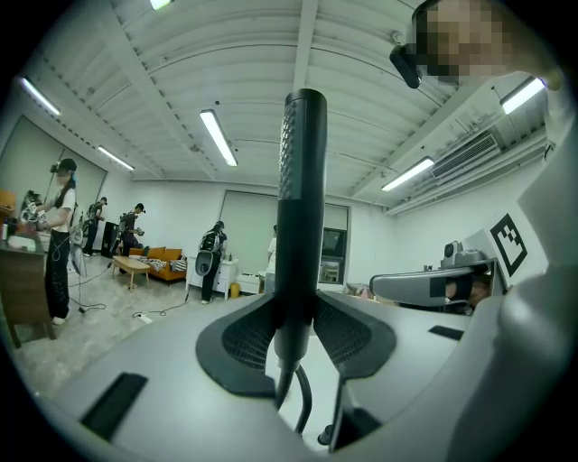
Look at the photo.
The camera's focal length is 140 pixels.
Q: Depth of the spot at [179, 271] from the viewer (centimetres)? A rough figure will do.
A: 244 cm
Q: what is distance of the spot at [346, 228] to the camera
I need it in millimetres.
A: 3476 mm
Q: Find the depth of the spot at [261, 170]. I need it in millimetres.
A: 2881 mm
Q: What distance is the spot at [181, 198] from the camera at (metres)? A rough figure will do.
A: 3.04 m
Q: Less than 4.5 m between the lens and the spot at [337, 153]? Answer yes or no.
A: yes
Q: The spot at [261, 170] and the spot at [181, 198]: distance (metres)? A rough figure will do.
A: 2.32 m
